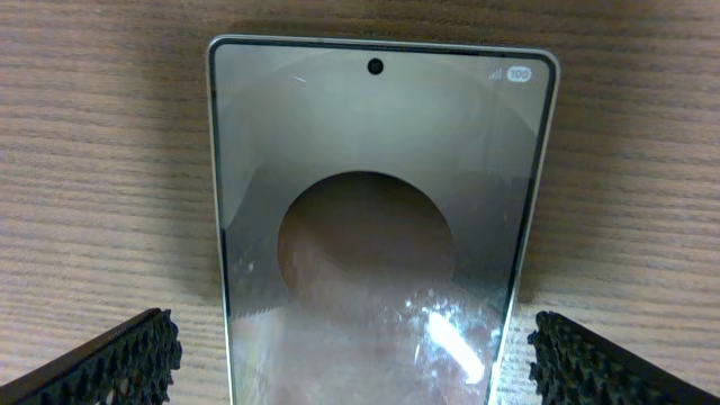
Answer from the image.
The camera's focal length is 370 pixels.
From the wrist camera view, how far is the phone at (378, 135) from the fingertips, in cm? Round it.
5 cm.

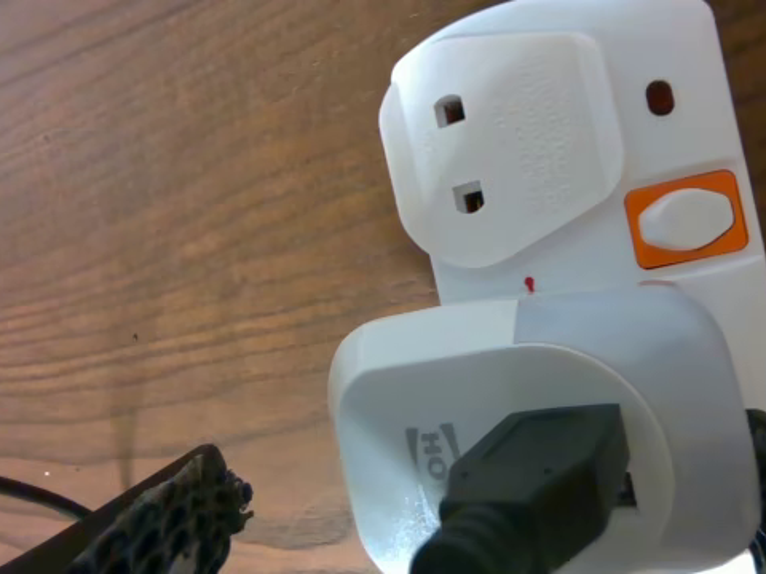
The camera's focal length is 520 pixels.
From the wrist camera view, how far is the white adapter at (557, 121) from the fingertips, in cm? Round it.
7 cm.

